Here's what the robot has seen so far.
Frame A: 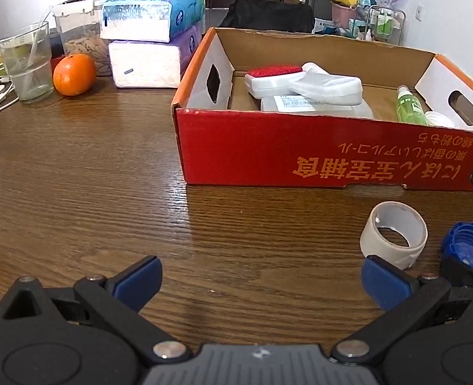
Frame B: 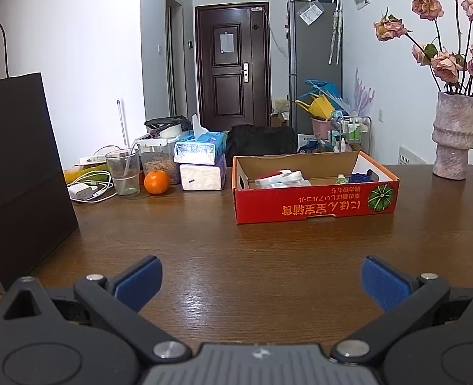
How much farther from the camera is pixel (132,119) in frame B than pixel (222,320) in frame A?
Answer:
2.737 m
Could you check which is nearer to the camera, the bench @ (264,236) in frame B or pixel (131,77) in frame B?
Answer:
The bench @ (264,236) in frame B
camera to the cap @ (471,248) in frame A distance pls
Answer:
0.185 m
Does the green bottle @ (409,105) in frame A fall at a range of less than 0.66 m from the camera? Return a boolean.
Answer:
True
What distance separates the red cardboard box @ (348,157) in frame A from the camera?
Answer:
0.223 m
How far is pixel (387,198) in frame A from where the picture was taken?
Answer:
0.243 m
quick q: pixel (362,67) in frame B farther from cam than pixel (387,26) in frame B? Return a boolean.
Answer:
True
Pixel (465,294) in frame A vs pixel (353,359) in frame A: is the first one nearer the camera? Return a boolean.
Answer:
False
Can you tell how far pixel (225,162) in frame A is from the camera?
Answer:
0.232 m
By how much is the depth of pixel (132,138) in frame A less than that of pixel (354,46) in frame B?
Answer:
2.163 m
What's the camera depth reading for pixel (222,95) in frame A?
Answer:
0.325 m
